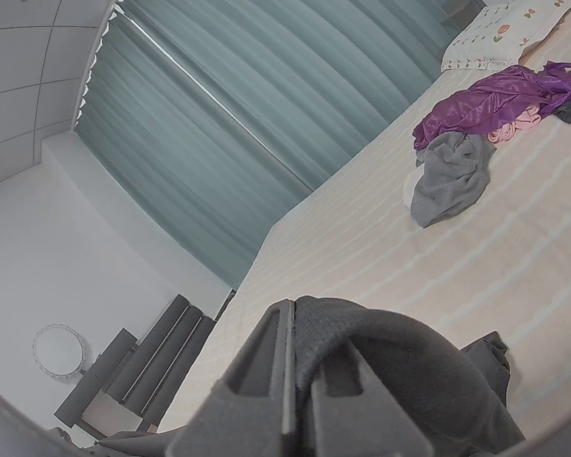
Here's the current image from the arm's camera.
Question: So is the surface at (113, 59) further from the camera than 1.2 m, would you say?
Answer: Yes.

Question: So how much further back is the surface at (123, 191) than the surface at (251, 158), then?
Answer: Roughly 0.61 m.

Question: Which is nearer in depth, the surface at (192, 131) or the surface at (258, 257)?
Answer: The surface at (258, 257).

